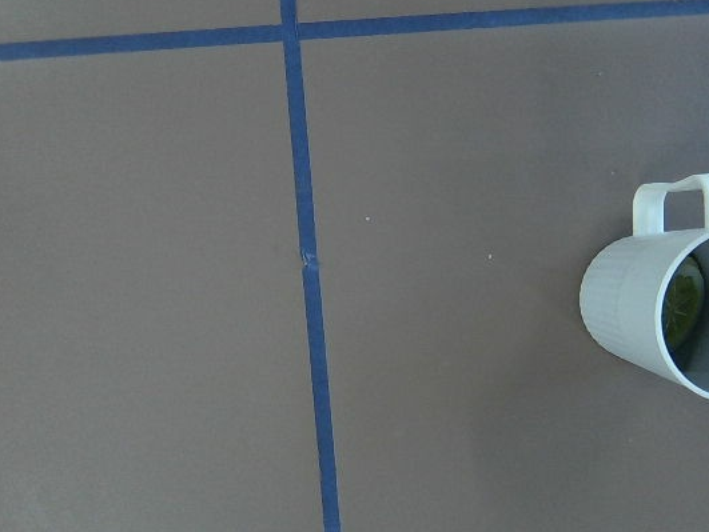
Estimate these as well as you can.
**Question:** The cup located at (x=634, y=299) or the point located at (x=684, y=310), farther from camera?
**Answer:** The point located at (x=684, y=310)

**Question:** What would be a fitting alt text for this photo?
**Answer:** A white mug lies on its side on a grey surface marked with blue lines.

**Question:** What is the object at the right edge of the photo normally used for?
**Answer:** Holding drinks

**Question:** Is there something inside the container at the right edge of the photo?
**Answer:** Yes, something greenish

